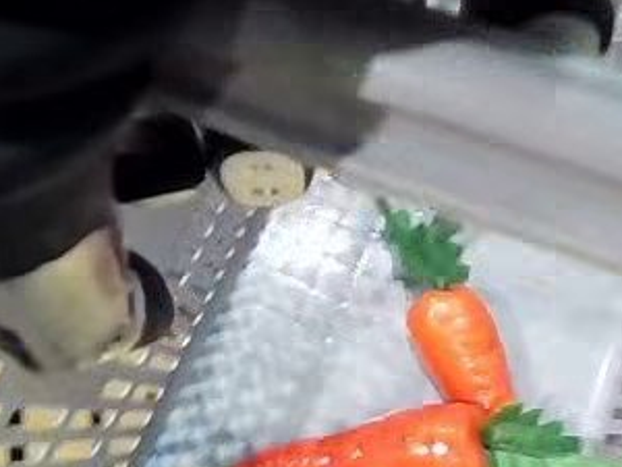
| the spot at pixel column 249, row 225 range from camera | 339 millimeters |
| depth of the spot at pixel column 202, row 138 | 108 millimeters |
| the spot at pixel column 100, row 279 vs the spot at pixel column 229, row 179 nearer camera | the spot at pixel column 100, row 279 |
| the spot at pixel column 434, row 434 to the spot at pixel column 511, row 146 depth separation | 206 millimeters |
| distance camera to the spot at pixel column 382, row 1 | 73 millimeters |
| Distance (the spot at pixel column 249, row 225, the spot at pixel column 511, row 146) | 275 millimeters |
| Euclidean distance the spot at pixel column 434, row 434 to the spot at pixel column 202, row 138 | 208 millimeters |
